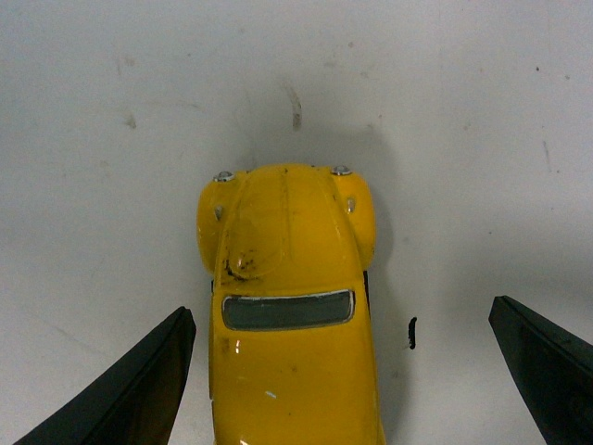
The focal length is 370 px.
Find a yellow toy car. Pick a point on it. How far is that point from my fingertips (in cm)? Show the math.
Where the fingertips would meet: at (325, 309), depth ~ 10.0 cm
Yellow toy car: at (287, 229), depth ~ 8.7 cm
Forward = object depth - fingertip depth = 8.7 - 10.0 = -1.3 cm
Right of the fingertips ~ -1.0 cm
Down from the fingertips ~ -2.2 cm
Total distance = sqrt(forward**2 + right**2 + down**2) = sqrt((-1.3)**2 + (-1.0)**2 + (-2.2)**2) = 2.7 cm
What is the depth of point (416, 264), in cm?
12.1
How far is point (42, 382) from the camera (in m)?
0.111
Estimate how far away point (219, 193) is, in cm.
9.3
